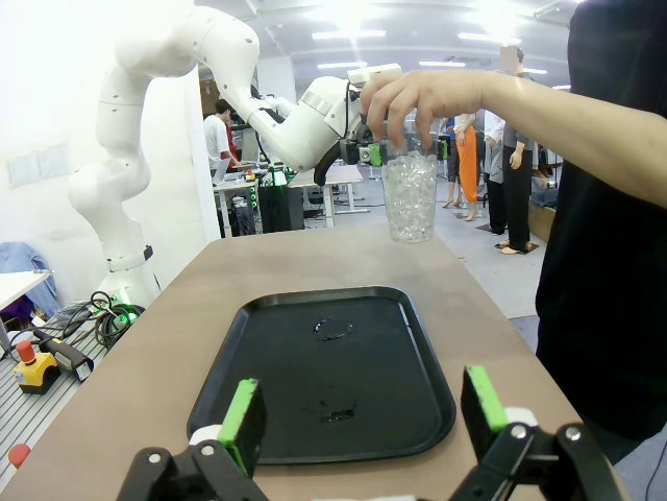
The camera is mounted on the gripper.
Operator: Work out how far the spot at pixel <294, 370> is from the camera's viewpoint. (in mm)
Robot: 416
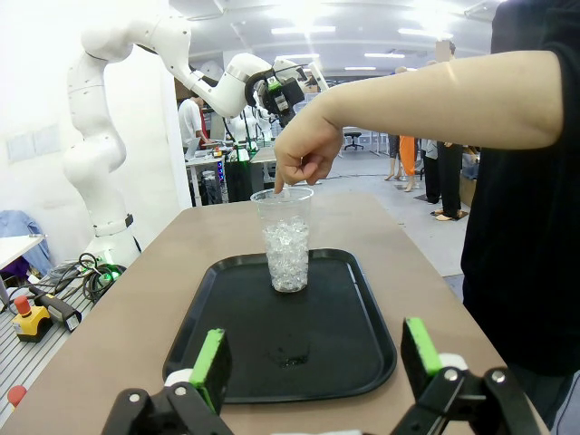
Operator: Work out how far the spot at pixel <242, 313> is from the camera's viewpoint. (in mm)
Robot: 437
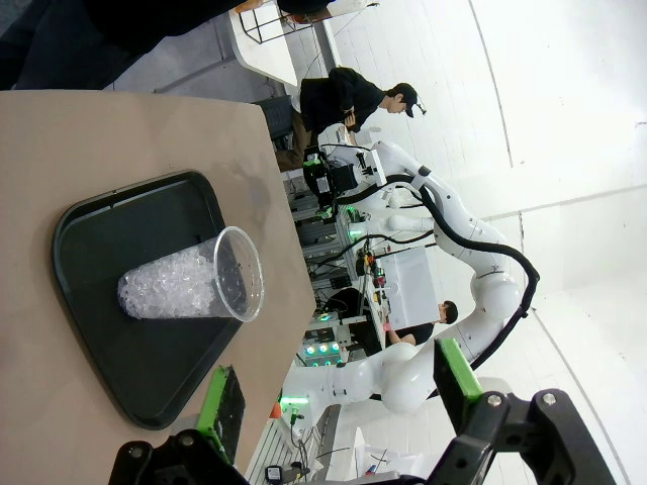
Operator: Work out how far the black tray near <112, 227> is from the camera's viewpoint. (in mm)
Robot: 362
